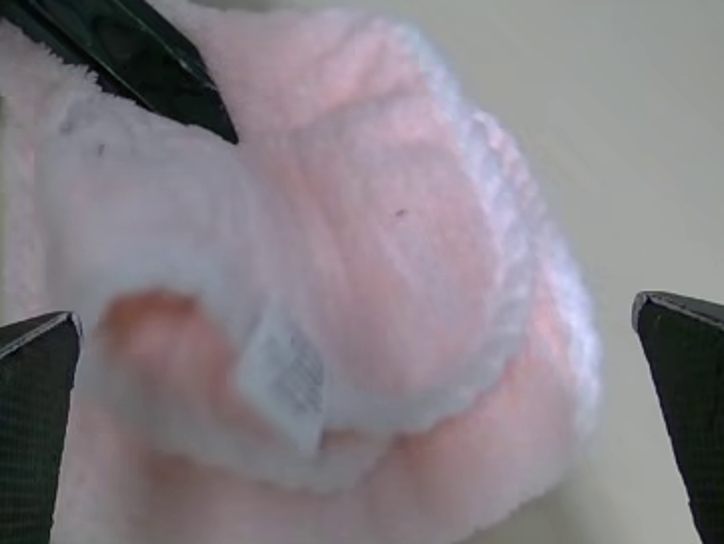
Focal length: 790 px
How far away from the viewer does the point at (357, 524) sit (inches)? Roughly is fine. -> 6 in.
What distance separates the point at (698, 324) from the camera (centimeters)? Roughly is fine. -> 9 cm.
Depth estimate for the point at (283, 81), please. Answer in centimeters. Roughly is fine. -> 20 cm.
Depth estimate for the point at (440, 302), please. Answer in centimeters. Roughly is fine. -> 17 cm.
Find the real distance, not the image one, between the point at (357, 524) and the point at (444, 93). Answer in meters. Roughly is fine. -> 0.10 m.
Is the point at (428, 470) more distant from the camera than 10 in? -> No.
